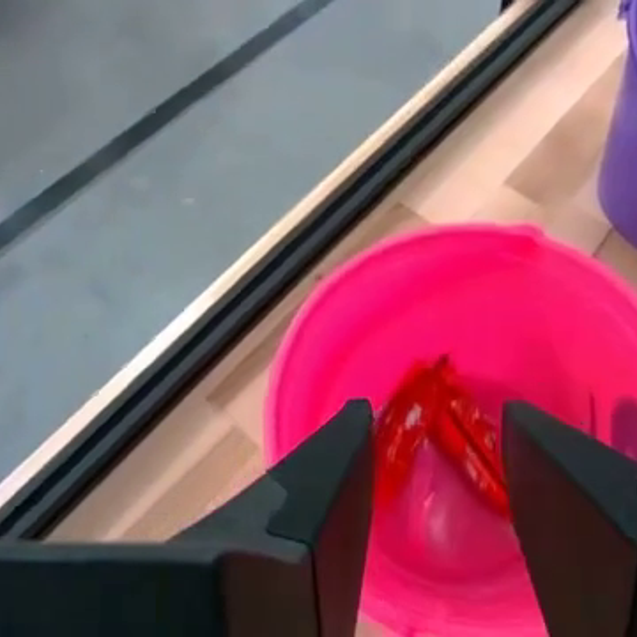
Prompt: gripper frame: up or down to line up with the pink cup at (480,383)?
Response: down

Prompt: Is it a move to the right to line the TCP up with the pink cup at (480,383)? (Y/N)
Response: Y

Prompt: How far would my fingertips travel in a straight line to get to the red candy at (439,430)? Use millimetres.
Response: approximately 183 mm

